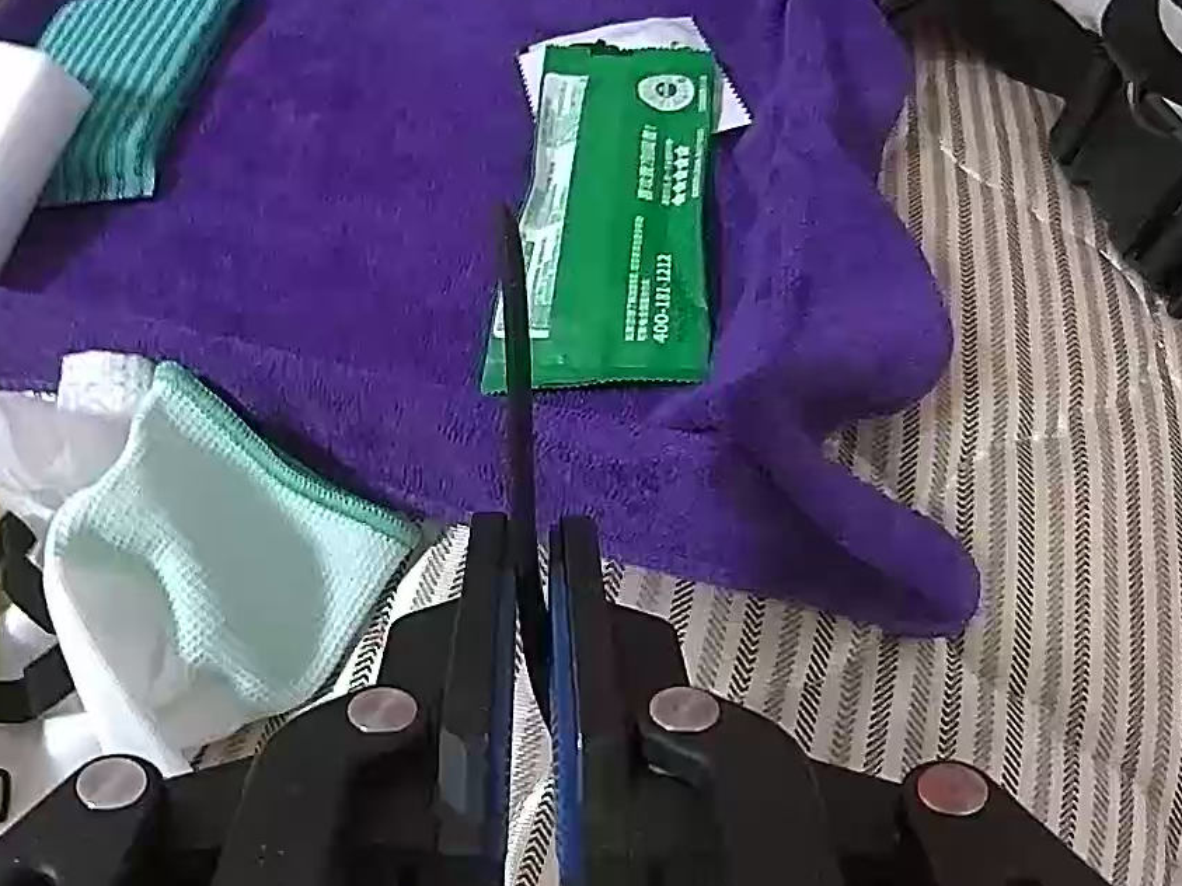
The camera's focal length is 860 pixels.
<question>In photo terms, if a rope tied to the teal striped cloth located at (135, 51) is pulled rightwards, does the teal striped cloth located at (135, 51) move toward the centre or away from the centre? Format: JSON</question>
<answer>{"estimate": "toward the centre"}</answer>
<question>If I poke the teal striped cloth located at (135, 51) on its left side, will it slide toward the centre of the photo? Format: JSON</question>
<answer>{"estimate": "yes"}</answer>
